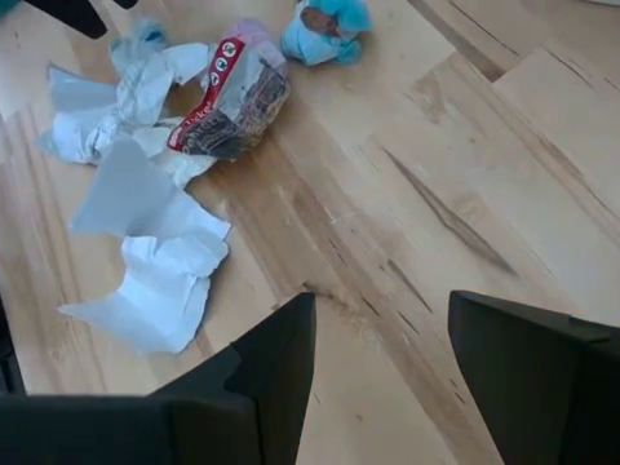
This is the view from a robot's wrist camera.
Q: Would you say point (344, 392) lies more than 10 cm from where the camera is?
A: Yes.
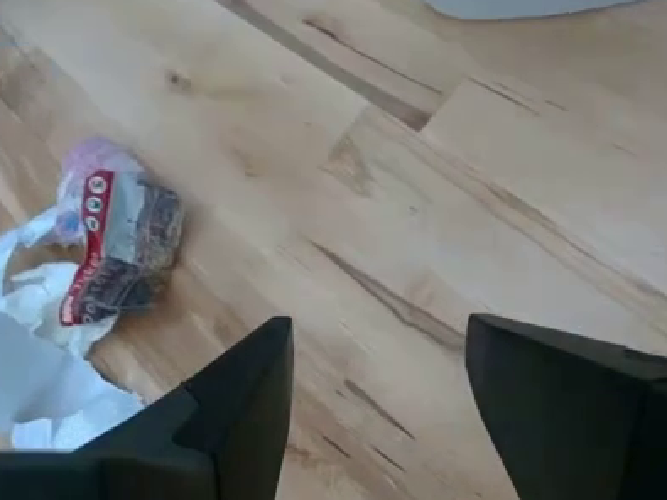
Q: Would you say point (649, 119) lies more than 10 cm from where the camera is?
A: Yes.
